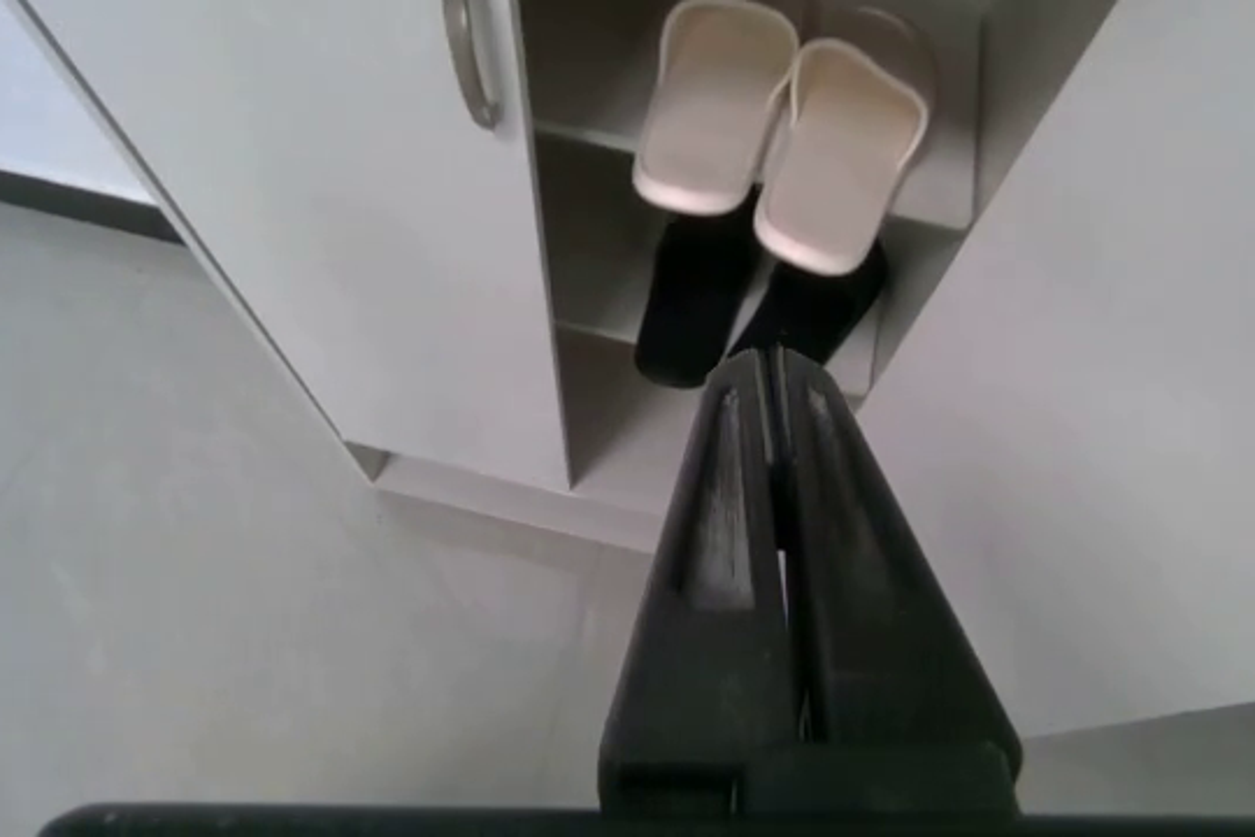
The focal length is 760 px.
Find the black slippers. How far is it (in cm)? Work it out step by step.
Location: (682, 315)
Edges: (654, 266), (743, 300)
Size in pixels = √((743 - 654)² + (300 - 266)²) = 95 px
Actual size ≈ 9.2 cm
Distance from the camera = focal length × actual size / size in pixels = 760 × 9.2 / 95 = 73.6 cm
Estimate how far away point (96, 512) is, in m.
0.95
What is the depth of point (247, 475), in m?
0.99
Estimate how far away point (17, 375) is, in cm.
103.8
